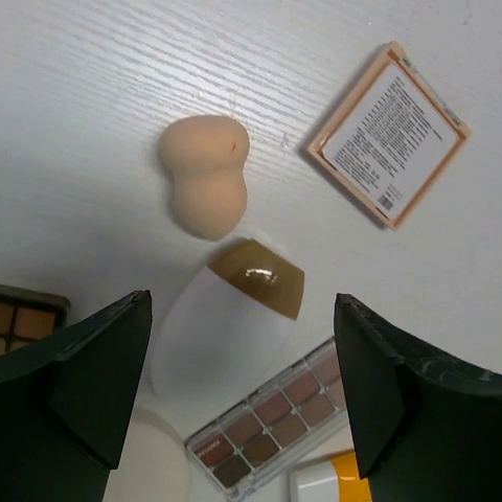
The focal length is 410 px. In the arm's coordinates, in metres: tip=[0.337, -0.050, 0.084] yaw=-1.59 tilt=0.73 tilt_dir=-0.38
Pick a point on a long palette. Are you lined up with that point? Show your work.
Long palette: at (269, 424)
Where the gripper would land if lowered vertically: (212, 268)
Error right in the picture ≈ 0.034 m
Error up in the picture ≈ -0.102 m
Picture right, in the arm's axes = (cos(yaw), sin(yaw)) = (cos(-1.59), sin(-1.59)) = (-0.019, -1.000)
Picture up, in the arm's axes = (-sin(yaw), cos(yaw)) = (1.000, -0.019)
Move = error right · picture right + error up · picture up = 0.034 · (-0.019, -1.000) + (-0.102) · (1.000, -0.019) = (-0.103, -0.032) m
Goal = tip + move = (0.337, -0.050) + (-0.103, -0.032) = (0.234, -0.082) m
Distance to move = √((-0.103)² + (-0.032)²) = 0.108 m
Lined up (within 0.02 m)? 0.108 ≥ 0.02, so no
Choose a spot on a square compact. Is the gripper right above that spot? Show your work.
Square compact: at (389, 133)
Where the gripper would land if lowered vertically: (212, 268)
Error right in the picture ≈ 0.094 m
Error up in the picture ≈ 0.065 m
Picture right, in the arm's axes = (cos(yaw), sin(yaw)) = (cos(-1.59), sin(-1.59)) = (-0.019, -1.000)
Picture up, in the arm's axes = (-sin(yaw), cos(yaw)) = (1.000, -0.019)
Move = error right · picture right + error up · picture up = 0.094 · (-0.019, -1.000) + 0.065 · (1.000, -0.019) = (0.063, -0.095) m
Goal = tip + move = (0.337, -0.050) + (0.063, -0.095) = (0.400, -0.145) m
Distance to move = √(0.063² + (-0.095)²) = 0.114 m
Lined up (within 0.02 m)? 0.114 ≥ 0.02, so no
